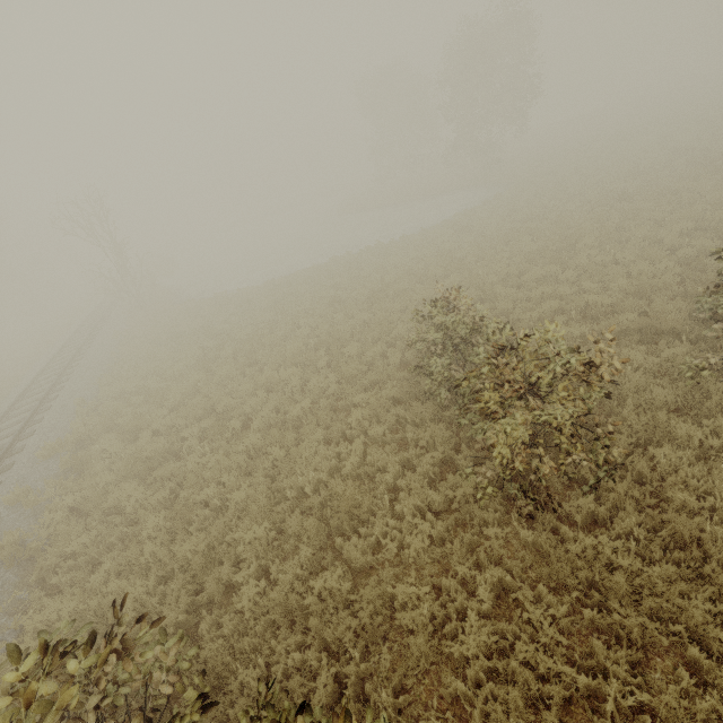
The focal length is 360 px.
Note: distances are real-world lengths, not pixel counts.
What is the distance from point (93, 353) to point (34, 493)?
40.9 feet

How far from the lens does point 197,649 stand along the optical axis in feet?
14.3

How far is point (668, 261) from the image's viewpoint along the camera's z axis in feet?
32.5

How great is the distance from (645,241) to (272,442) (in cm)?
1327

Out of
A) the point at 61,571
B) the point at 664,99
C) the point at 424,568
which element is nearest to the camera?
the point at 424,568

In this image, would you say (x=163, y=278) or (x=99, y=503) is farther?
(x=163, y=278)

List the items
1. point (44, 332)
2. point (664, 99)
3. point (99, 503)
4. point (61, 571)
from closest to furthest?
point (61, 571) → point (99, 503) → point (44, 332) → point (664, 99)

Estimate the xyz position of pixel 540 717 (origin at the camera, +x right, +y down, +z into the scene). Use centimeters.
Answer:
(182, 362, 367)

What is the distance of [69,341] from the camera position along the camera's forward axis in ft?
77.3

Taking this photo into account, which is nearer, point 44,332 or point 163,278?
point 44,332

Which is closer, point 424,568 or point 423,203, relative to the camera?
point 424,568

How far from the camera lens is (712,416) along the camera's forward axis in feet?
19.2

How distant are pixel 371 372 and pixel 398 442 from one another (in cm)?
267

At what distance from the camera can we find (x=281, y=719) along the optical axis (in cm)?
263

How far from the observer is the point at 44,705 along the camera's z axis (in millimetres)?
2566

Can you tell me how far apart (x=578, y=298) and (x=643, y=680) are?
826 centimetres

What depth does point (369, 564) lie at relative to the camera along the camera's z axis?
5766 millimetres

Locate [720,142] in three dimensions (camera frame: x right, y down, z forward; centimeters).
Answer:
(1871, -1140, 1886)

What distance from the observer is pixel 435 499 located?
6.20 meters

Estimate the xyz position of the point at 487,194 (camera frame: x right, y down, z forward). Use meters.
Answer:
(9.56, -12.65, 27.44)

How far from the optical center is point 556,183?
72.7 feet
